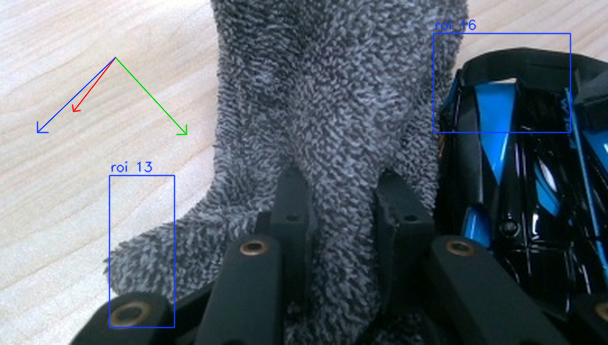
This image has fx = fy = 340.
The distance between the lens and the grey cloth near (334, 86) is 7.9 cm.
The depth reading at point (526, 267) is 8.2 cm.
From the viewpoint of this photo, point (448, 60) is 9.5 cm away.
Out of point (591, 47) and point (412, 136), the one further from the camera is point (591, 47).
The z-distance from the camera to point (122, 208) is 11.7 cm.
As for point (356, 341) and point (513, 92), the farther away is point (513, 92).
